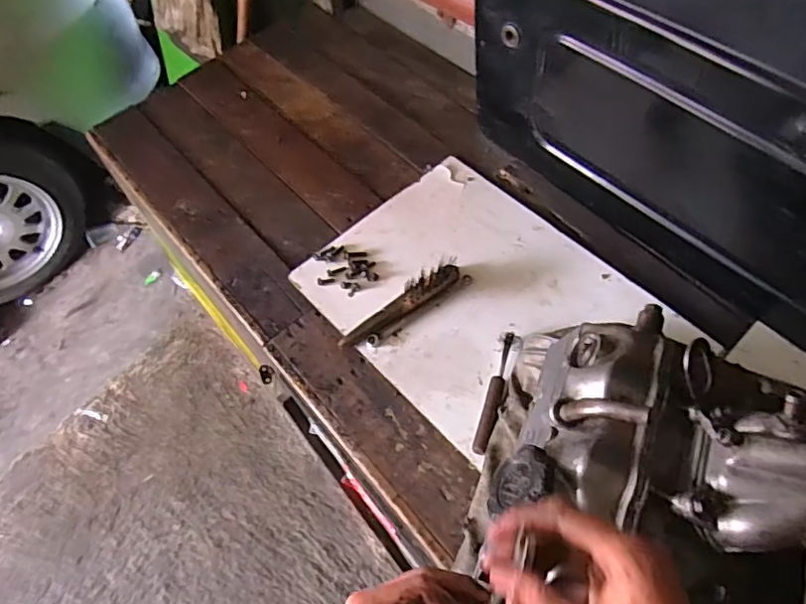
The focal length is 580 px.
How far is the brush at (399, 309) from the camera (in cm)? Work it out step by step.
Edge pixels: (342, 347), (456, 265)
Real size parallel to the image plane ≈ 20.2 cm
Size in the image = √((456 − 342)² + (347 − 265)²) = 140 px
Depth = focal length × real size / size in the image = 580 × 20.2 / 140 = 83.7 cm
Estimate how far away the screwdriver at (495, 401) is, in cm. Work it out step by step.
Edge pixels: (512, 333), (479, 455)
Real size parallel to the image plane ≈ 16.8 cm
Size in the image = √((512 − 479)² + (455 − 333)²) = 126 px
Depth = focal length × real size / size in the image = 580 × 16.8 / 126 = 77.3 cm
